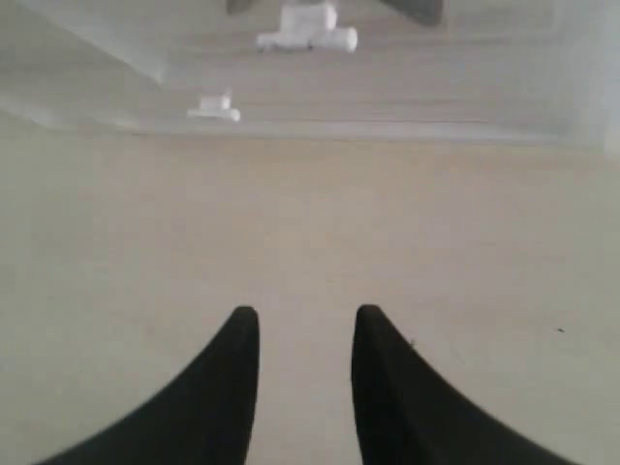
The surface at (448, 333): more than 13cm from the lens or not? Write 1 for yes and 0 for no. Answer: 1
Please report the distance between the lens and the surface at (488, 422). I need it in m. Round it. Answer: 0.07m
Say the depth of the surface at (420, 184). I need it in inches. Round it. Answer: 12in
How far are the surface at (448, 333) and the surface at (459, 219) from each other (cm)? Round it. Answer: 7cm
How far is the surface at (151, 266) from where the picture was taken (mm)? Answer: 387mm
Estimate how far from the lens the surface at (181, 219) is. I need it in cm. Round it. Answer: 38cm
